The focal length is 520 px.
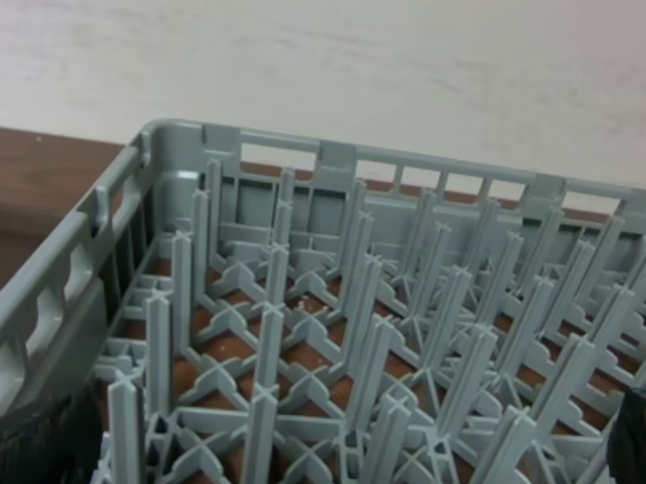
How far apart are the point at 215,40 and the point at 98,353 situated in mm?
362

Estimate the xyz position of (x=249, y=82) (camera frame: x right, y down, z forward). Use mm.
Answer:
(-78, -172, 565)

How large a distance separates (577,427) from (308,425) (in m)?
0.171

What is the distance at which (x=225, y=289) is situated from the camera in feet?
1.266

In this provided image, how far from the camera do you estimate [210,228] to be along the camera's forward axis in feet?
1.298

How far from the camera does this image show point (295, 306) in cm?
38.7

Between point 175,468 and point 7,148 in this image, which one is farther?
point 7,148

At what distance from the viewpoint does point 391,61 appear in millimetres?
561

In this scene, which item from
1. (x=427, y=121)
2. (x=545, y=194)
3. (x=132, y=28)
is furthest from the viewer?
(x=427, y=121)

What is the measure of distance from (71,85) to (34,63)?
3.9cm

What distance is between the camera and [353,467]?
0.912 feet

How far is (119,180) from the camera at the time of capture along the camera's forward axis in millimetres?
324

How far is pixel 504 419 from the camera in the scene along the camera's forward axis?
219 mm

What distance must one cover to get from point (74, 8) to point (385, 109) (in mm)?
333

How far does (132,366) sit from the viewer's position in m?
0.302

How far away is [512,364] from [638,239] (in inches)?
9.45

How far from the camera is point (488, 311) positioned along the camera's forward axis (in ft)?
1.268

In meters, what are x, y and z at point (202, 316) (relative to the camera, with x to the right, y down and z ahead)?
(-0.081, 0.051, 0.360)

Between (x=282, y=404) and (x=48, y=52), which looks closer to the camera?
(x=282, y=404)

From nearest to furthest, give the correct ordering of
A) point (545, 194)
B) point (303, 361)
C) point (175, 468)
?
point (175, 468) → point (303, 361) → point (545, 194)

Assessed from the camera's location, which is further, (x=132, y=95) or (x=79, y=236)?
(x=132, y=95)

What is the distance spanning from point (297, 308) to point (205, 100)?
0.313m

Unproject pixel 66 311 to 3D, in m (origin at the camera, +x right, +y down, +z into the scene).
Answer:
(-0.127, 0.035, 0.264)
